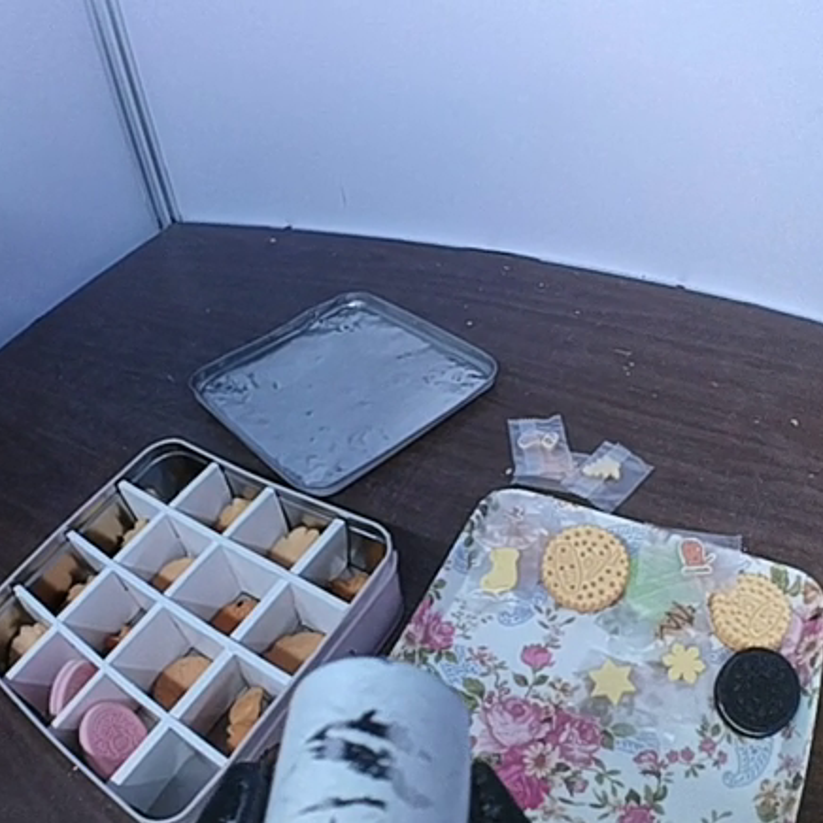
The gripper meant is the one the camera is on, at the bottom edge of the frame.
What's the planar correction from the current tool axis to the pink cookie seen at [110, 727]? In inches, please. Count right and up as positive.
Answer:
(-4.7, -5.7)
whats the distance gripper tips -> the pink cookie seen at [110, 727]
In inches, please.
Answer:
9.0
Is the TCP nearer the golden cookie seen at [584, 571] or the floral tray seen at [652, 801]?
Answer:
floral tray
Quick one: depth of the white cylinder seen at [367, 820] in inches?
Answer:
2.6
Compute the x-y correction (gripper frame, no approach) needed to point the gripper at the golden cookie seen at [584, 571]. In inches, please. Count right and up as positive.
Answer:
(4.7, -4.0)
